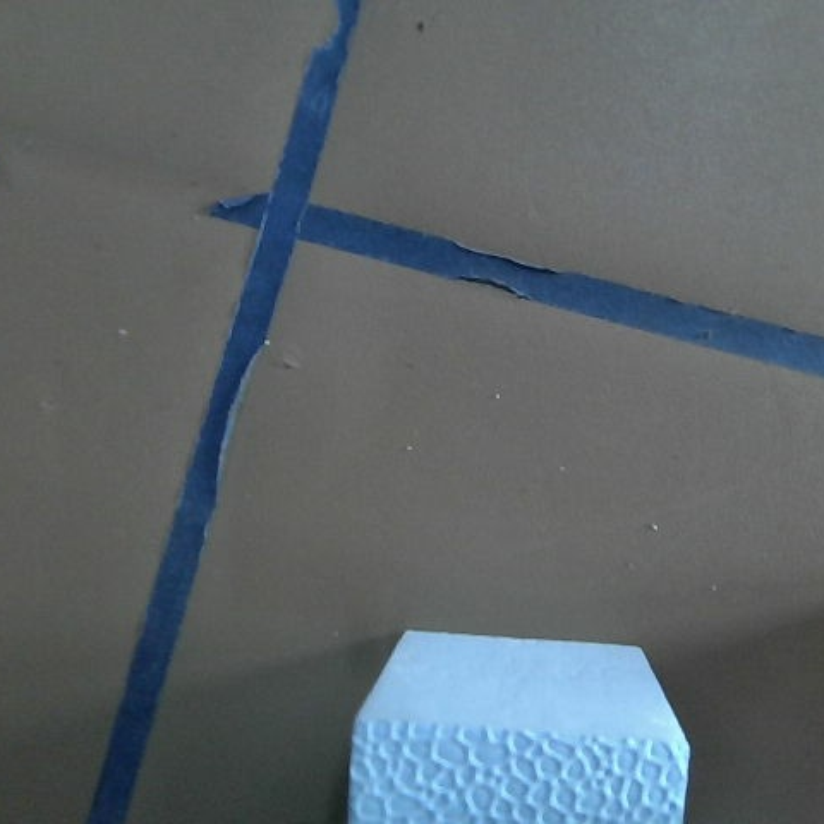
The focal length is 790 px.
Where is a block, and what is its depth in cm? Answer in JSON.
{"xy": [478, 728], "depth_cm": 14.0}
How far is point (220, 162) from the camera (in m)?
0.21
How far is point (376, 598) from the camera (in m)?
0.20
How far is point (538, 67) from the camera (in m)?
0.20
